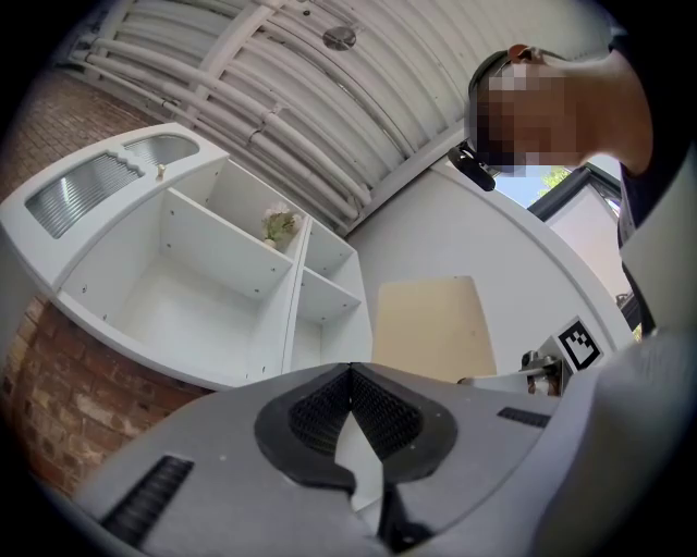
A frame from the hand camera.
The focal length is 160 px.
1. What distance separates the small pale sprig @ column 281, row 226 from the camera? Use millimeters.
560
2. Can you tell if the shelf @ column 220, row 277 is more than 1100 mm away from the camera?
no
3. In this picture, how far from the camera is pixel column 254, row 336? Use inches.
18.1
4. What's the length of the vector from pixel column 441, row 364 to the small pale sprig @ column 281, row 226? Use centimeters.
60.7
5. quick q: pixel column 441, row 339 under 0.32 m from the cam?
yes
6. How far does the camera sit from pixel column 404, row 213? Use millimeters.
1310
